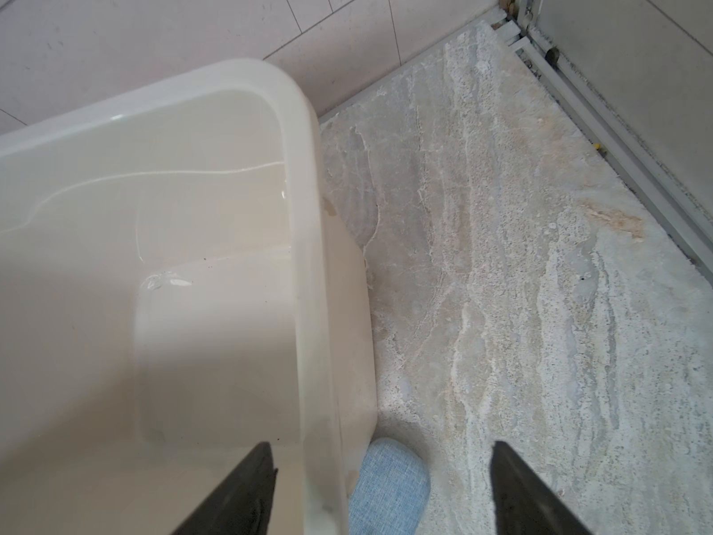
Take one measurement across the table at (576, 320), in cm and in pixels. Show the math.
Real span ≈ 26.9 cm
Endpoints: (419, 452), (671, 241)
Apparent span = sqrt((671 - 419)^2 + (452 - 241)^2) = 329 px
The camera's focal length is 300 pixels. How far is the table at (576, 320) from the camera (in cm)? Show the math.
Distance from the camera = focal length * real span / apparent span = 300 * 26.9 / 329 = 24.5 cm
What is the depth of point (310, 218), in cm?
11.7
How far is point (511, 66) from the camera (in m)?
0.33
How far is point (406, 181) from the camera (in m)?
0.33
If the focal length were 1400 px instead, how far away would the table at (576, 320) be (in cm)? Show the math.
Distance from the camera = focal length * real span / apparent span = 1400 * 26.9 / 329 = 114.5 cm
